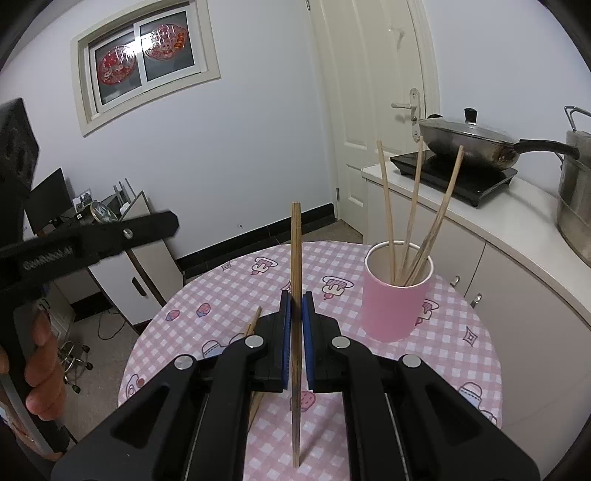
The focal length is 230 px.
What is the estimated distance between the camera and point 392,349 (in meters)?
0.249

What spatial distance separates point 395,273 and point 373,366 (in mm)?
228

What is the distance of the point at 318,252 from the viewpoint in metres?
0.444

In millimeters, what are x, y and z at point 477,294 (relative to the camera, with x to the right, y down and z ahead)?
(375, 108, 347)

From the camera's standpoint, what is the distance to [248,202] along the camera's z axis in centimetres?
163.8

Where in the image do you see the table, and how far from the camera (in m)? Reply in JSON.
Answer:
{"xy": [461, 355], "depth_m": 0.208}

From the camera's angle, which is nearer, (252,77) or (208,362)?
(208,362)

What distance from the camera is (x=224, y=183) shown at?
4.931 ft

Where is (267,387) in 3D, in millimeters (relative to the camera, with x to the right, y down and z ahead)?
(-9, 50, 67)

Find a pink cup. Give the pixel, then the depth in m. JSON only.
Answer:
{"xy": [395, 296], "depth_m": 0.209}

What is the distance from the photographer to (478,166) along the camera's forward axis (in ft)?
1.256

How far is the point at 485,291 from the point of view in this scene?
32.5 centimetres

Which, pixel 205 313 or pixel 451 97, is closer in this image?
pixel 205 313

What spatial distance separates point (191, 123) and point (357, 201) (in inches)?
49.40

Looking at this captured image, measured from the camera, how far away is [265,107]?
1338 millimetres

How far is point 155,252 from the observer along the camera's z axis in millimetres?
1181

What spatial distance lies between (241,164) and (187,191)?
416 mm

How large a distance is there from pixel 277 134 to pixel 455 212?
1366mm

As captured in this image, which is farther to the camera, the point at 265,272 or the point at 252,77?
the point at 252,77
